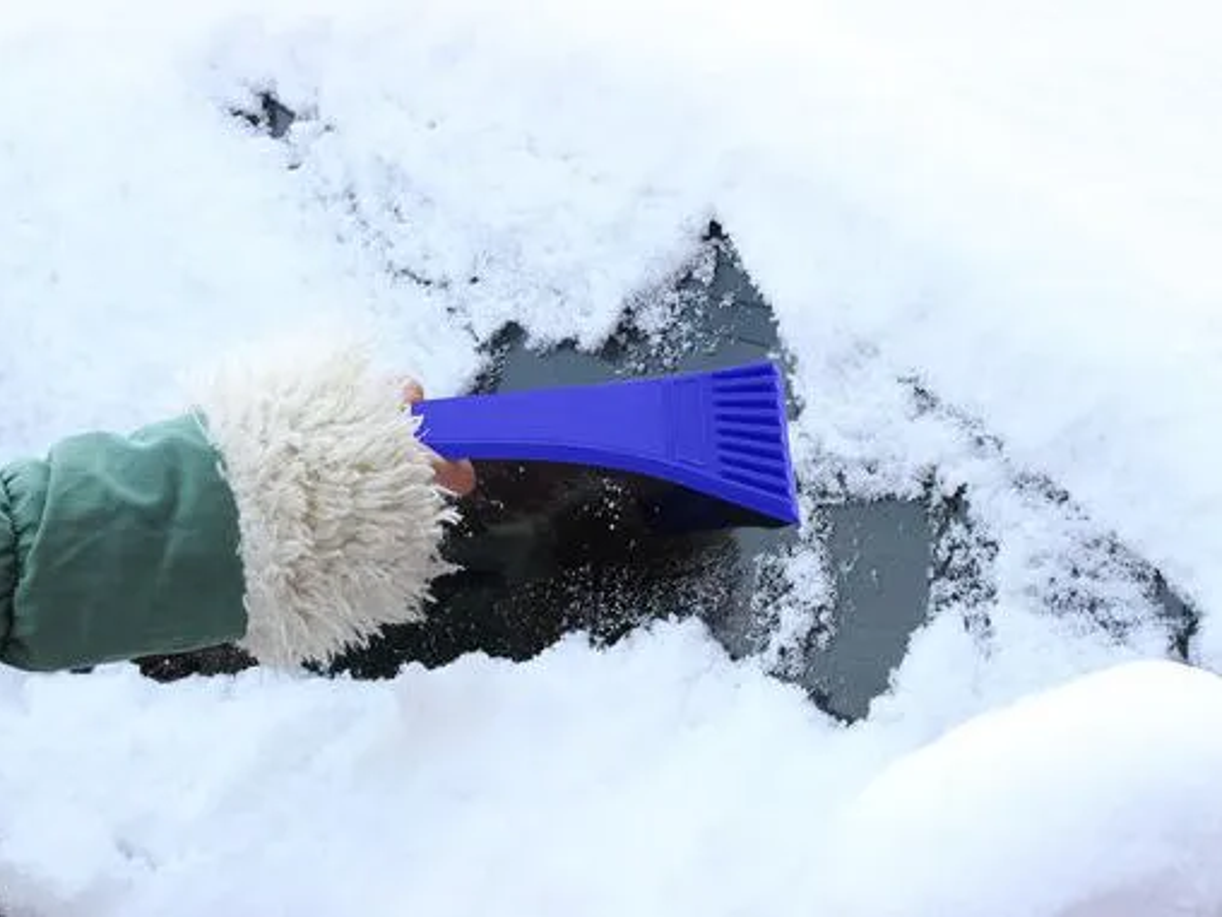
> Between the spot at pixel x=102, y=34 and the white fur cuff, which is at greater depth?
spot at pixel x=102, y=34
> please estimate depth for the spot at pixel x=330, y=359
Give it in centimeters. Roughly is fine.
114
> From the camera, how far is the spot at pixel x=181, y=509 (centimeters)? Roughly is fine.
111
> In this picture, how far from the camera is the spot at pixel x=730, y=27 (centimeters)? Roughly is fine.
132
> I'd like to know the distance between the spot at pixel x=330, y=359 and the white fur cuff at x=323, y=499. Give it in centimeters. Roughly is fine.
7
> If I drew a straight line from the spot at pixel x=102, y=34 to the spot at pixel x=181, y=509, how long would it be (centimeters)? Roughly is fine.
42
